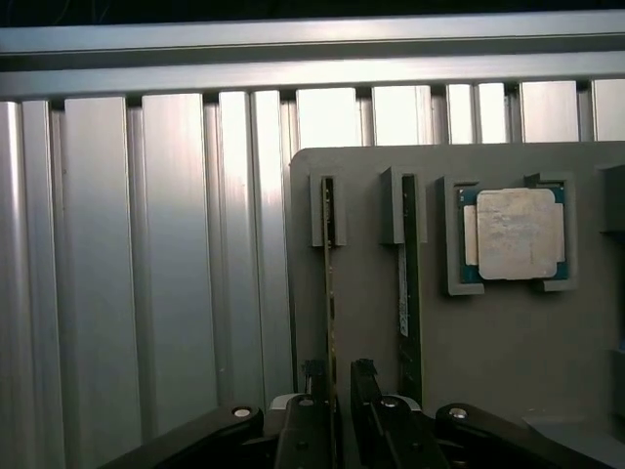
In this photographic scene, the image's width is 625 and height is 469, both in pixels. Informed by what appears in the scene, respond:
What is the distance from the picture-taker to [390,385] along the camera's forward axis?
0.632 ft

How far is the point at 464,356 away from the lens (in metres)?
0.194

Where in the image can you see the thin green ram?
(330, 293)

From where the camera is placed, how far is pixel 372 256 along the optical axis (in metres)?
0.193

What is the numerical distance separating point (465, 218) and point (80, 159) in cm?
19.6

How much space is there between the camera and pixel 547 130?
20.3cm

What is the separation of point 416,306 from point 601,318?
107mm

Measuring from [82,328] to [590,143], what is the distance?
28.0 centimetres

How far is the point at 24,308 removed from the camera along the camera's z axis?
19.6 centimetres

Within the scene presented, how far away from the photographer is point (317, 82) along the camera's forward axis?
0.661 ft

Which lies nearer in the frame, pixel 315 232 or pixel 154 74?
pixel 315 232

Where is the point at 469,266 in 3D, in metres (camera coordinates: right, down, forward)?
(0.076, 0.013, 0.184)

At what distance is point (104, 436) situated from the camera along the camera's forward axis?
0.196 metres

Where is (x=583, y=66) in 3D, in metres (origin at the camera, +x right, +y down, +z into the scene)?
(0.147, -0.093, 0.205)

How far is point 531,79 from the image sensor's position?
0.206m

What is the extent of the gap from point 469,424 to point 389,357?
0.105m

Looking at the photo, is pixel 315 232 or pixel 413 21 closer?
pixel 315 232
